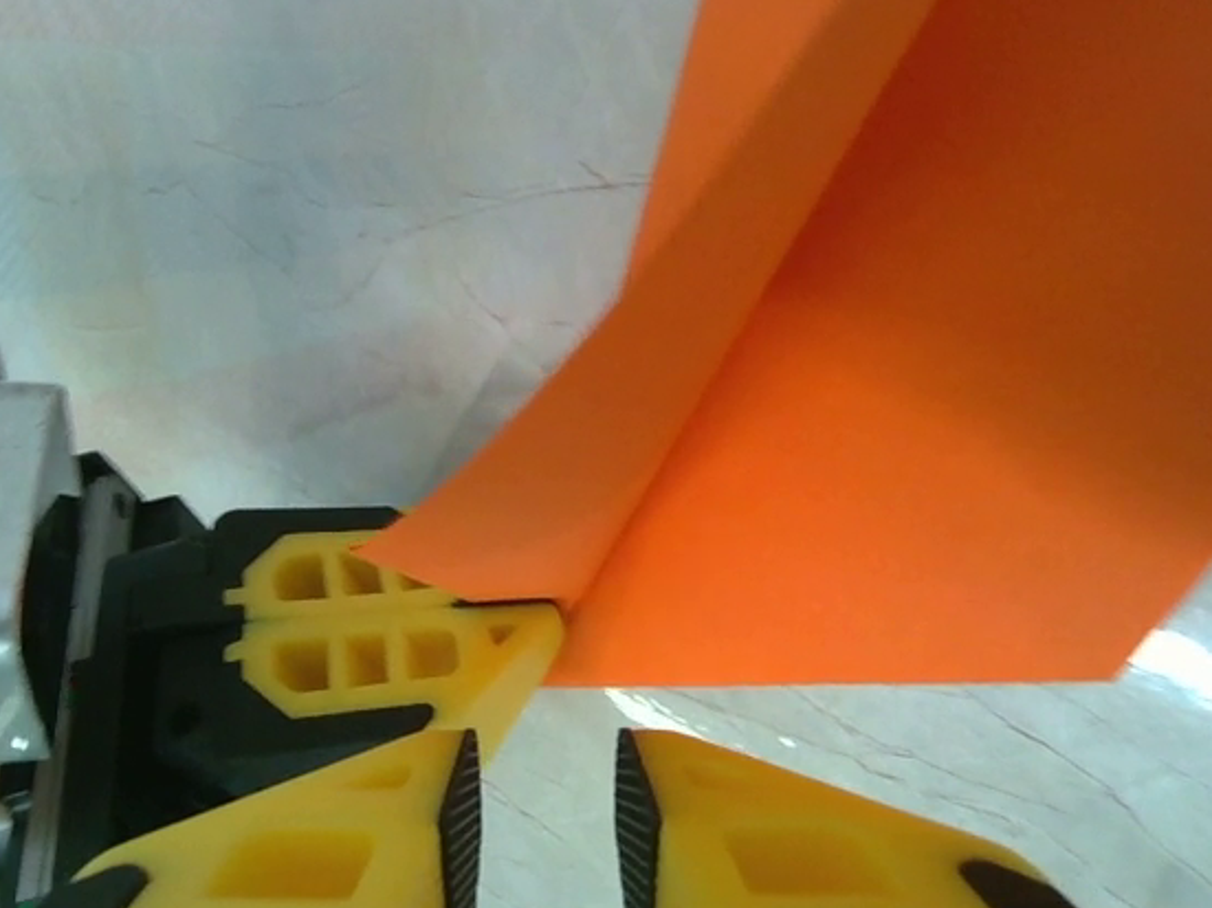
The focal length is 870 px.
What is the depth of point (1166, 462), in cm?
10.5
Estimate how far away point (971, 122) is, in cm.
10.9
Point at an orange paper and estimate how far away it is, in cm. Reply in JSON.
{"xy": [962, 456], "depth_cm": 12.2}
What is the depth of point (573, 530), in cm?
15.5
